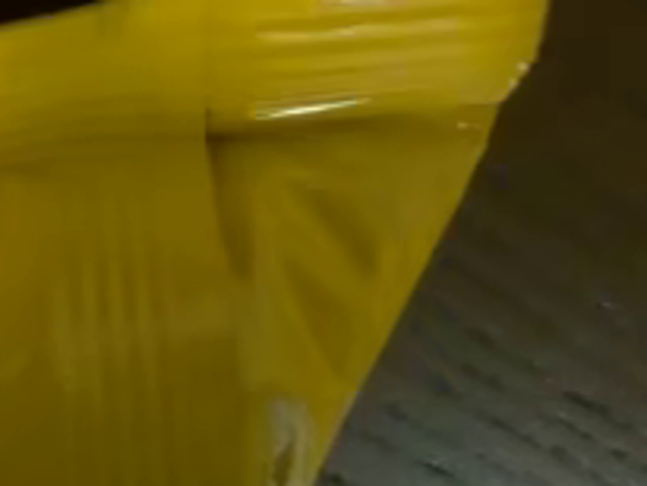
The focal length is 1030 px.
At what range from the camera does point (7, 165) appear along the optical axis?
0.07 metres

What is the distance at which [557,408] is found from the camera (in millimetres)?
102

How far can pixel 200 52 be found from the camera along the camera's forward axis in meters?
0.07

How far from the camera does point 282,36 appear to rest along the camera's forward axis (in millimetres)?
74

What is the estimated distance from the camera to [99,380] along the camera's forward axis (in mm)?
67

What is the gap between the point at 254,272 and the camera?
7.7 centimetres

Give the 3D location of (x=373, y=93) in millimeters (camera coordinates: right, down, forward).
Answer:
(3, -11, 80)

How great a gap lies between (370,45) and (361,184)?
1.1 cm

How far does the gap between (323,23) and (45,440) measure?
3.5 centimetres

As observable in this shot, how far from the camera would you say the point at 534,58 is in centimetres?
8.3

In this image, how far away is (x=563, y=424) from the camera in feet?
0.34

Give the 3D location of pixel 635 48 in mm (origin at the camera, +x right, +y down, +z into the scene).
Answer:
(23, -15, 85)

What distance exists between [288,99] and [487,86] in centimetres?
1.5

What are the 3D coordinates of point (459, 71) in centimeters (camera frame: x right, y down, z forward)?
(1.0, -1.3, 8.1)

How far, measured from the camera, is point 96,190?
0.236 ft

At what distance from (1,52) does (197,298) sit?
2.2cm
